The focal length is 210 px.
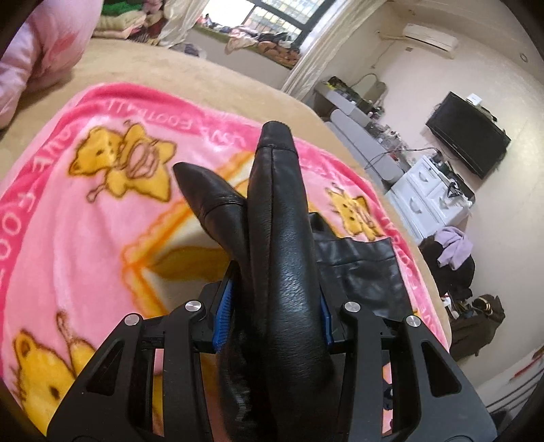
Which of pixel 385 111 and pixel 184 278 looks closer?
pixel 184 278

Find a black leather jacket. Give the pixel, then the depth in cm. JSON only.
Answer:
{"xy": [285, 238], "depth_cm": 10.0}

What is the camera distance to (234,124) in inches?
21.66

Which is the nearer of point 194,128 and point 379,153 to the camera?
point 194,128

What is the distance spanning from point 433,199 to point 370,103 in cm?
148.4

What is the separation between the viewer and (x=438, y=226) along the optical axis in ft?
3.667

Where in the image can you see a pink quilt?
(41, 58)

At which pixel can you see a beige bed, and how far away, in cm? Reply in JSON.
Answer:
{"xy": [204, 82], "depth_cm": 75.0}

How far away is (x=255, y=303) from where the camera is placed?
87 millimetres

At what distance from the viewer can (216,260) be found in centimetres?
25.7

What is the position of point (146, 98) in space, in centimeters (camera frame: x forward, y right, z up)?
(40.1, -32.2, 30.3)

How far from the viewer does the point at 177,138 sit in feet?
1.245

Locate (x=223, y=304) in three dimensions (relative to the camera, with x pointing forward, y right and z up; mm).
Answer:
(86, -22, -39)

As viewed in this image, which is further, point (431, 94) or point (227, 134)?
point (431, 94)

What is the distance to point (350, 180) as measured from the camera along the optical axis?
27.07 inches

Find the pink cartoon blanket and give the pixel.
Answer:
(85, 220)

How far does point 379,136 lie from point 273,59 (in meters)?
1.602

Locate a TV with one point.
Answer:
(465, 136)

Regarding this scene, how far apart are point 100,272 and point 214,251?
5.91 inches

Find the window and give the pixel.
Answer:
(277,22)

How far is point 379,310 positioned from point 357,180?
54.1 cm

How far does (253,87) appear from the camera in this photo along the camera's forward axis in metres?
1.068

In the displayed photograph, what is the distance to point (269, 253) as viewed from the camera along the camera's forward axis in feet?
0.314
